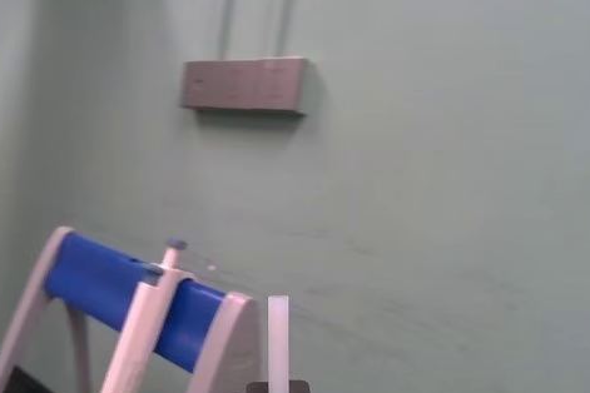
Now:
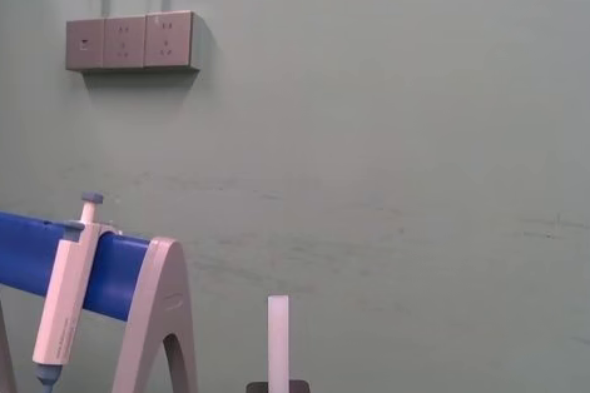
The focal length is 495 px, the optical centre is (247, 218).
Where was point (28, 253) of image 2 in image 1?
[113, 287]
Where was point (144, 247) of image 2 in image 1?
[219, 299]
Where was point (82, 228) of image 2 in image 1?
[161, 273]
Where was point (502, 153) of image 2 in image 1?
out of view
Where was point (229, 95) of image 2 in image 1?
[333, 143]
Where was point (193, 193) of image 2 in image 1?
[286, 238]
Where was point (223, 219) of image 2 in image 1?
[314, 268]
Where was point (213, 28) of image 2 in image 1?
[324, 75]
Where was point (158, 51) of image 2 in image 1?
[267, 95]
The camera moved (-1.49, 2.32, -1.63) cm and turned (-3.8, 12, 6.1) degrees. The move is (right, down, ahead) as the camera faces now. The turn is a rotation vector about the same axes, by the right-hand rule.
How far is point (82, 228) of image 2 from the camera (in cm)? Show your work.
Same point in image 1: (161, 273)
Lens distortion: small
Without the rotation = (161, 273) rotated by (3.8, -12, -6.1) degrees = (55, 257)
Parallax in y = 257 - 228 = 29 px
Pixels from centre = 257 - 218 = 39 px
Depth = (focal length × move down - pixels from centre × move ahead) / parallax = (495 × 2.32 - 39 × (-1.63)) / 29 = (1148.4 - (-63.57)) / 29 = 1211.97 / 29 = 41.8 cm
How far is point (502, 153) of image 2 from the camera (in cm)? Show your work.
Same point in image 1: out of view, so can't triangulate
Estimated depth ≈ 63.9 cm
